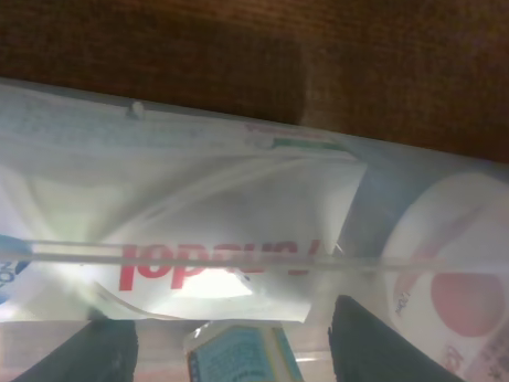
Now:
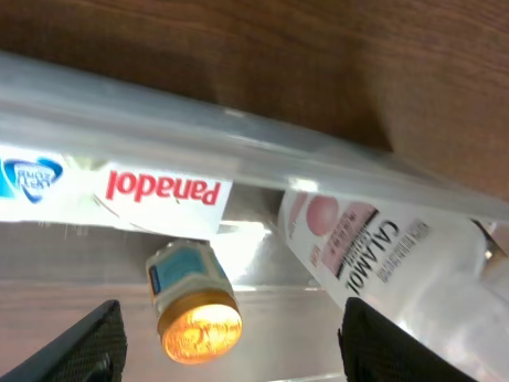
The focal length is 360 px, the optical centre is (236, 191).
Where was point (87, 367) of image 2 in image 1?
on the gripper
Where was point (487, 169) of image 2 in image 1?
out of view
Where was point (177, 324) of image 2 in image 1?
out of view
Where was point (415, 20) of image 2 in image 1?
out of view
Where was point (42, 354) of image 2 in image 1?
on the gripper
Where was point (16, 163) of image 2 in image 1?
moved
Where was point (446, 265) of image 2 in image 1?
out of view
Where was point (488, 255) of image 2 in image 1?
out of view
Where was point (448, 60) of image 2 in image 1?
out of view
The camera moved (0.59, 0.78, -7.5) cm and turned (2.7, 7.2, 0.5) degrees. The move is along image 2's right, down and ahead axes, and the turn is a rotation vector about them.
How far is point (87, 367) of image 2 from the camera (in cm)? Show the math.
Same point in image 1: it moves with the camera, so can't triangulate
Estimated depth ~ 7.3 cm
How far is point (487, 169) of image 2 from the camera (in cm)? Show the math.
Same point in image 1: out of view, so can't triangulate
Estimated depth ~ 26.9 cm
